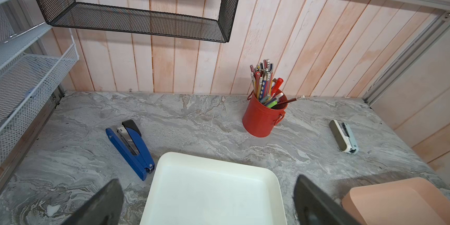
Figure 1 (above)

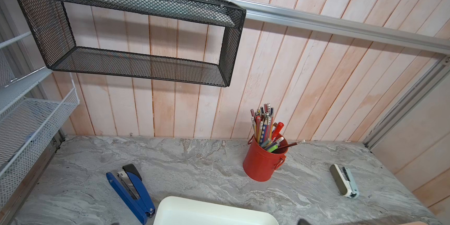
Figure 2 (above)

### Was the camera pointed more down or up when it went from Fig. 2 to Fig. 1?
Down

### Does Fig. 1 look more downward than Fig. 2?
Yes

